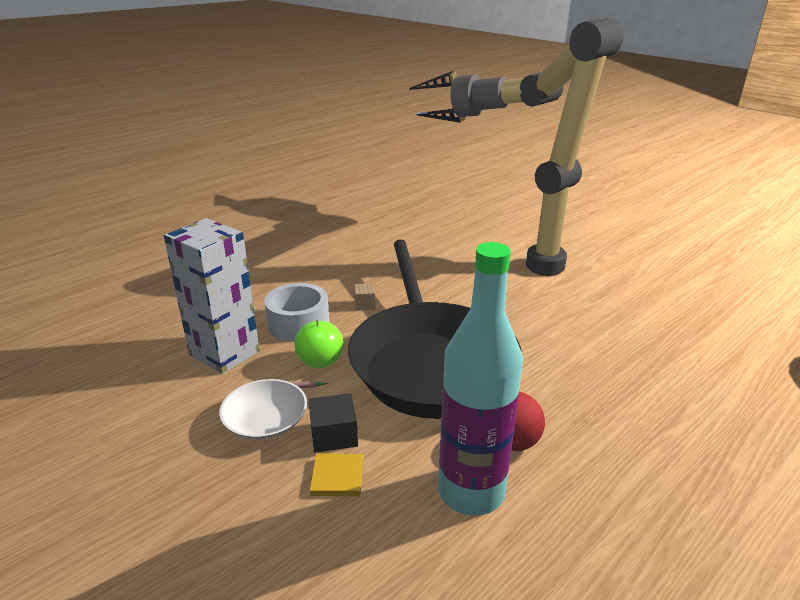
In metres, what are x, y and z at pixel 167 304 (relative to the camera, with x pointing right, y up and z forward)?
(-0.389, -0.008, 1.037)

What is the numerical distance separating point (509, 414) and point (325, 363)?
0.333 m

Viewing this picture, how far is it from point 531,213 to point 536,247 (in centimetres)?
25.9

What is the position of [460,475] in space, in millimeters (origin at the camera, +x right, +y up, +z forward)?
(63, -182, 644)

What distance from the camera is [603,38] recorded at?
89.2cm

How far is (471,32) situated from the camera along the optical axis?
366.4 cm

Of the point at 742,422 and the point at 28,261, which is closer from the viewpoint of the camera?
the point at 742,422

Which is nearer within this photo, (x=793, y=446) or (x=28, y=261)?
(x=793, y=446)

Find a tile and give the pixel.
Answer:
[337,475]

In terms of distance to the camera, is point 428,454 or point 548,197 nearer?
point 428,454

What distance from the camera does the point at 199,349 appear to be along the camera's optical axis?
887 mm

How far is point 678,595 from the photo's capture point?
0.590 m

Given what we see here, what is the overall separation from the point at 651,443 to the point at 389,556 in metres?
0.358

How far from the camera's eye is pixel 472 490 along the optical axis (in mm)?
649

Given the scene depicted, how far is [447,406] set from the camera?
0.617 meters

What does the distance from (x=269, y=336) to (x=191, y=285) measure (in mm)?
171

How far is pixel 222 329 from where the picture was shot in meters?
0.848

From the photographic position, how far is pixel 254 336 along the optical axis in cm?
90.4
